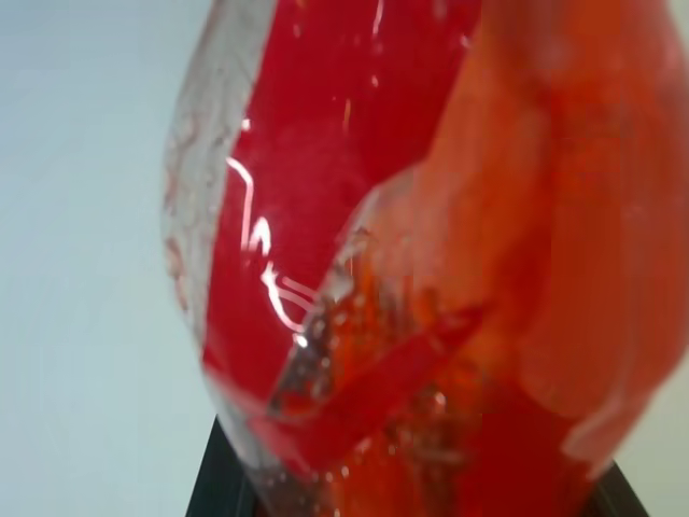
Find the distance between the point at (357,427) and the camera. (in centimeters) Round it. Looks like 6 cm.
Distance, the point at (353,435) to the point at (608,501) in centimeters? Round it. Roughly 5 cm in a straight line.
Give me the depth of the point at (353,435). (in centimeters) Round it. About 6 cm.
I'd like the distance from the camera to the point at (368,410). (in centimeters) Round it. Close to 6 cm.
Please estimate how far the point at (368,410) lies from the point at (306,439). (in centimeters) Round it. Straight line: 1 cm.
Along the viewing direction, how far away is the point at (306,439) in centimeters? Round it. The point at (306,439) sits about 6 cm away.
